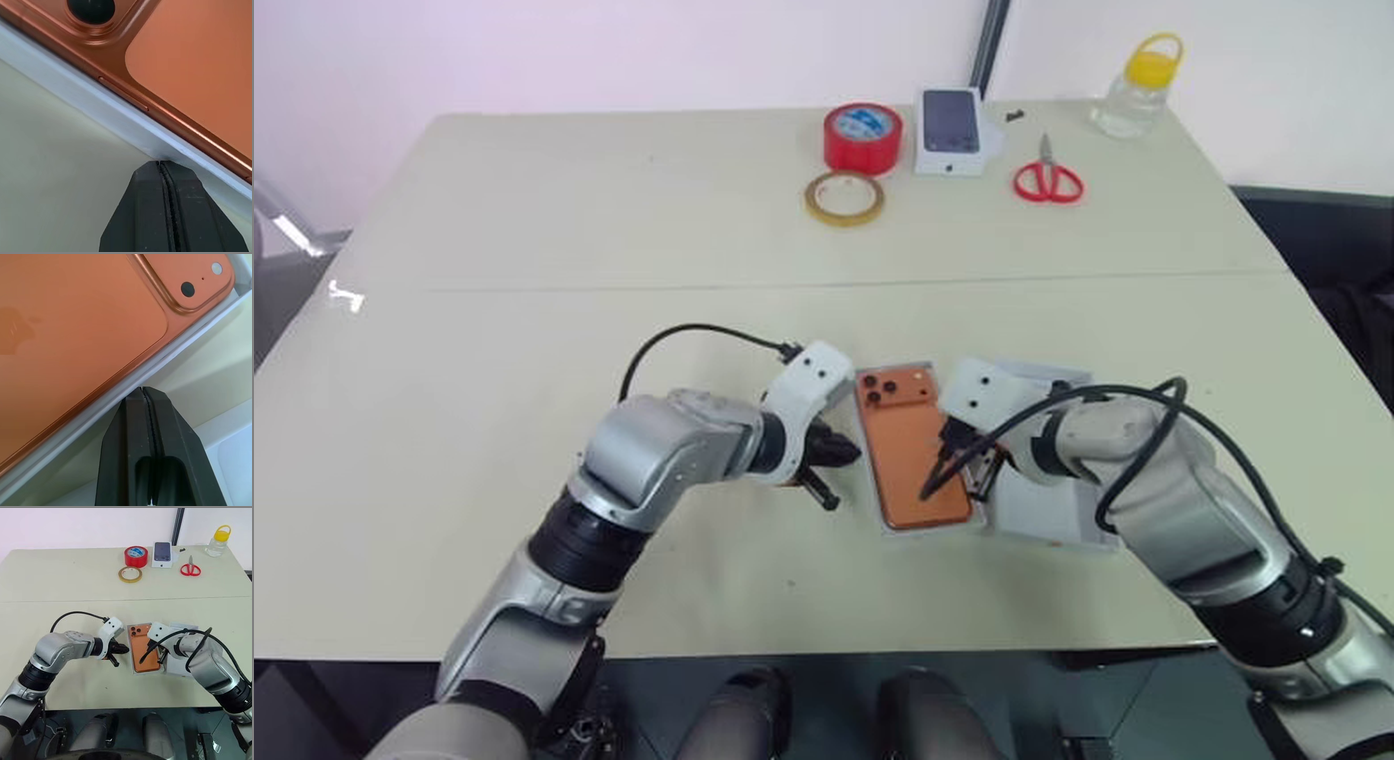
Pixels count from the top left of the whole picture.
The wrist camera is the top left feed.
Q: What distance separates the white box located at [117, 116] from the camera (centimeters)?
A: 8.7 centimeters
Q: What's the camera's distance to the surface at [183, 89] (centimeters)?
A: 8.7 centimeters
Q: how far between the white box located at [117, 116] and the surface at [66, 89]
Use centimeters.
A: 1.7 centimeters
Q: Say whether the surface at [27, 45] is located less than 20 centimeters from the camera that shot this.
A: yep
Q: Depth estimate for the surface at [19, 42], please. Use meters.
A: 0.083 meters
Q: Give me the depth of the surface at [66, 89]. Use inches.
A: 3.5 inches
